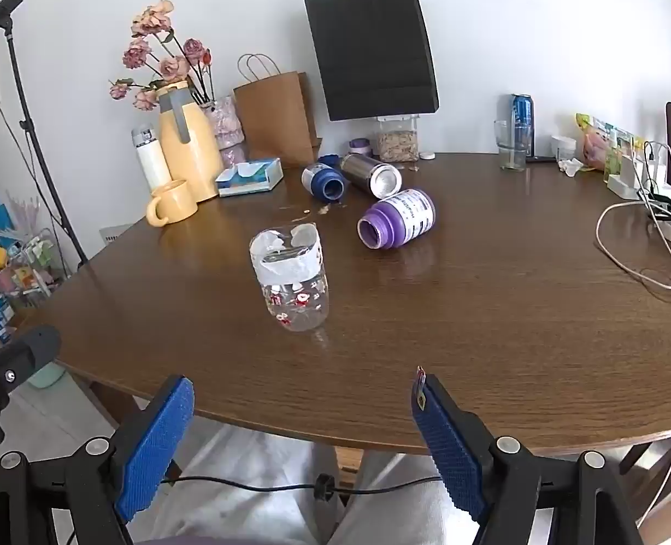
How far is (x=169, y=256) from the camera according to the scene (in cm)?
52.2

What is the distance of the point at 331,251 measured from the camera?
447mm

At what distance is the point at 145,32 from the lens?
1.832ft

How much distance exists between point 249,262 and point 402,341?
0.829 ft

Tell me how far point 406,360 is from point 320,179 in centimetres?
38.0

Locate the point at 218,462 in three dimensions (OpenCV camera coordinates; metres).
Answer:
(-0.126, 0.211, 0.313)

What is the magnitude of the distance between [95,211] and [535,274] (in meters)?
1.60

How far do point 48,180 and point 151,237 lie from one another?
23.43 inches

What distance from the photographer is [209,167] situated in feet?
2.37

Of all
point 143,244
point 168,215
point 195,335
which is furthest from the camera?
point 168,215

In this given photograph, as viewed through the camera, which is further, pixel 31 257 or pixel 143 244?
pixel 31 257

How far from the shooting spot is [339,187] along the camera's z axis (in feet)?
1.88

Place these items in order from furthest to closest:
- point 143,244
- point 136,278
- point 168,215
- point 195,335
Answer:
point 168,215 > point 143,244 > point 136,278 > point 195,335

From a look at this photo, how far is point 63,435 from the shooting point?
0.99m

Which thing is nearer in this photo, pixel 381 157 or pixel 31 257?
pixel 381 157

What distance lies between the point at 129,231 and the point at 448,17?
928 millimetres

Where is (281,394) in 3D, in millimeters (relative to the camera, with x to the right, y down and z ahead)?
(-44, 101, 263)

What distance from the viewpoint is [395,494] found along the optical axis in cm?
25.5

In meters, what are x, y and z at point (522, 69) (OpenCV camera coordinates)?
(0.465, -0.492, 0.612)

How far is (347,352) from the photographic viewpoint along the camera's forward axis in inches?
11.50

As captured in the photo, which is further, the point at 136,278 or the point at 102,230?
the point at 102,230

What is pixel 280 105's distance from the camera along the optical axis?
0.77 metres

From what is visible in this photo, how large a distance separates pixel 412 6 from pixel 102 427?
1.73 metres
